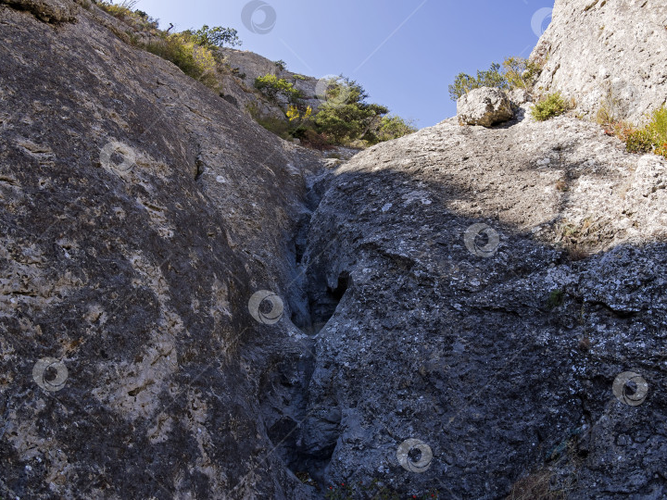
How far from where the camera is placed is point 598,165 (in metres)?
8.91

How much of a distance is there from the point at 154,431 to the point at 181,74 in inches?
386

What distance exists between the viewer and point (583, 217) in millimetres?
8040

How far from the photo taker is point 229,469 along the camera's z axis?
5530 millimetres

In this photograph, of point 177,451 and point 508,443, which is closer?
point 177,451

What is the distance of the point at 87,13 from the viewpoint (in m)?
10.2

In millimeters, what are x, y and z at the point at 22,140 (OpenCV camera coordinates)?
(-3528, -1246, 5974)

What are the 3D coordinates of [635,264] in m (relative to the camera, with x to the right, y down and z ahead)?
(3.83, 0.18, 6.90)

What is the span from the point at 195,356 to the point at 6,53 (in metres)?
4.69

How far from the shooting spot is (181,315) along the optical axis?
242 inches

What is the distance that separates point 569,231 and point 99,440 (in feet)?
22.0

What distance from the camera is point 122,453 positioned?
480 cm

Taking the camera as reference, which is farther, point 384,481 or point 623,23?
point 623,23

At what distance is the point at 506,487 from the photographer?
20.0 feet

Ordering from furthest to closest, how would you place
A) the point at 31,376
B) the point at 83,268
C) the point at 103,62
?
the point at 103,62
the point at 83,268
the point at 31,376

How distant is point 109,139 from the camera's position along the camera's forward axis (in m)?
7.04

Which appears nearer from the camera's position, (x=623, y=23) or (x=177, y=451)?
(x=177, y=451)

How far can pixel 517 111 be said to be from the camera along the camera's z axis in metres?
11.9

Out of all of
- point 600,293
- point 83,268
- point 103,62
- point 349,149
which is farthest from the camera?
point 349,149

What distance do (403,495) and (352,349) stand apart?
2108 millimetres

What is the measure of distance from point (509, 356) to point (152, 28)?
1320 cm

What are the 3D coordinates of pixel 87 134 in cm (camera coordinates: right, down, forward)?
(-314, -147, 674)

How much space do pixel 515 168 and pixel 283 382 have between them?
5631 millimetres
